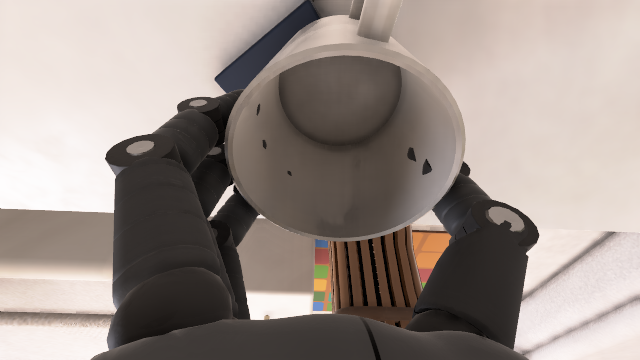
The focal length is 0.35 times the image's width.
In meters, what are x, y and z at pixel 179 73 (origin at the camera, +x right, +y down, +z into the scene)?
(-0.117, -0.089, 0.201)

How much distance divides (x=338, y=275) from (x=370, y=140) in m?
0.596

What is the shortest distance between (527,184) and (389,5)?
1.004ft

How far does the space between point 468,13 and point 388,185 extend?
0.145 meters

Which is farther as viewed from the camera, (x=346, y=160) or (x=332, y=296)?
(x=332, y=296)

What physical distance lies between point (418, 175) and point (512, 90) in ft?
0.545

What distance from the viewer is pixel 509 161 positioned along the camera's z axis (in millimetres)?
255

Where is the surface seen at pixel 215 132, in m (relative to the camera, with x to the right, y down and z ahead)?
(-0.041, -0.019, 0.095)

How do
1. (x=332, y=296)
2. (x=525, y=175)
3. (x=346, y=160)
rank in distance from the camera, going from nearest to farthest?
(x=346, y=160)
(x=525, y=175)
(x=332, y=296)

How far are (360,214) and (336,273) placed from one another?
612 millimetres

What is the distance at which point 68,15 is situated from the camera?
0.175 m

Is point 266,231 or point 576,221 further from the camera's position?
point 266,231

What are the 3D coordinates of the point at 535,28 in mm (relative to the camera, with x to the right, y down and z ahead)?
(159, -112, 178)

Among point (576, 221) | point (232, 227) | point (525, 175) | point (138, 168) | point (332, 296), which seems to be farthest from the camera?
point (332, 296)

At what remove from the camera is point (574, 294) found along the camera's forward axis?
161.1 centimetres

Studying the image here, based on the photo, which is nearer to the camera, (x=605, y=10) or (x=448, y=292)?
(x=448, y=292)

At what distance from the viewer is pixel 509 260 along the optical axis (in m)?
0.072

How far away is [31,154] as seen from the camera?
0.837 ft

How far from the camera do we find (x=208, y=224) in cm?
8.6

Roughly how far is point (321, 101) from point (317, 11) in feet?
0.205

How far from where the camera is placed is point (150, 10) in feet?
0.567

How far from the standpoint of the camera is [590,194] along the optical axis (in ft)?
0.936

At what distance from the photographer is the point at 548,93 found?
209 millimetres
